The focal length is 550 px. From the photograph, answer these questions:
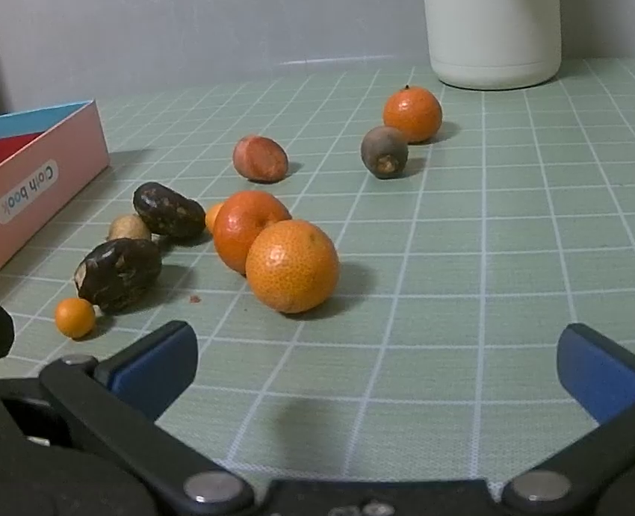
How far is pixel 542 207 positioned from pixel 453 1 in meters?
0.249

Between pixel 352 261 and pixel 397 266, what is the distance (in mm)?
23

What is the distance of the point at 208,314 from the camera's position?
25.0 cm

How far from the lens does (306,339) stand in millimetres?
223

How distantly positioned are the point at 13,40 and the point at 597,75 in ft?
2.748

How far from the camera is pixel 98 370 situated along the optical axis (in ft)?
0.322

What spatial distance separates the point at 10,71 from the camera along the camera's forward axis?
785mm

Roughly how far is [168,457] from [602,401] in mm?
86

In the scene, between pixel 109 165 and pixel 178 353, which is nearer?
pixel 178 353

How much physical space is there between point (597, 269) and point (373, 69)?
0.434m

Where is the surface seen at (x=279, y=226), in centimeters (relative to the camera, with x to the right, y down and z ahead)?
(-1.6, -1.3, 23.1)

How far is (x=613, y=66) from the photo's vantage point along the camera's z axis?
47.9 centimetres

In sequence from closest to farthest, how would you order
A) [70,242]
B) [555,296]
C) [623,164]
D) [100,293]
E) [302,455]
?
[302,455] < [555,296] < [100,293] < [623,164] < [70,242]

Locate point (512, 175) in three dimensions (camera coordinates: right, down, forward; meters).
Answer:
(0.116, -0.048, 0.316)

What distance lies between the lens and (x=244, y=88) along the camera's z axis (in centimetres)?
59.0

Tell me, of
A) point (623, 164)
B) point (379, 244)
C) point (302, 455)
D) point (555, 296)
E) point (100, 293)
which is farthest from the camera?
point (623, 164)

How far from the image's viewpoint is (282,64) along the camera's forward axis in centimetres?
64.6

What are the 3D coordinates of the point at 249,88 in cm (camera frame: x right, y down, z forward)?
(-7.7, -18.4, 58.7)

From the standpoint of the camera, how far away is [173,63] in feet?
2.258

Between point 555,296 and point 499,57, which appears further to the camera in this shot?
point 499,57

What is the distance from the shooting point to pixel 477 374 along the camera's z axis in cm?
18.7

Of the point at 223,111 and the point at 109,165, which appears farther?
the point at 223,111

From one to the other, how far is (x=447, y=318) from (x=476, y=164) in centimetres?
15.5
